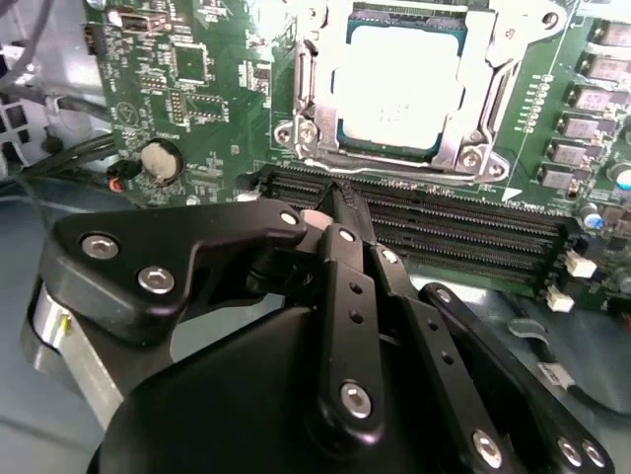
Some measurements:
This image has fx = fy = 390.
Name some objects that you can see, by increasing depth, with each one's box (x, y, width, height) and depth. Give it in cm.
- metal CPU socket bracket: [274, 0, 294, 185], 13.5 cm
- silver CPU processor: [274, 0, 294, 185], 15.0 cm
- green motherboard: [86, 0, 545, 309], 15.0 cm
- white plastic connector: [566, 251, 31, 27], 15.8 cm
- white plastic connector: [546, 285, 29, 28], 16.9 cm
- black cable: [500, 292, 131, 127], 17.2 cm
- white plastic connector: [236, 192, 24, 10], 18.5 cm
- black cable: [3, 85, 106, 36], 22.1 cm
- black cable: [13, 176, 36, 55], 22.4 cm
- black cable: [50, 144, 67, 30], 22.8 cm
- black cable: [21, 134, 92, 43], 23.7 cm
- black cable: [50, 168, 105, 41], 24.9 cm

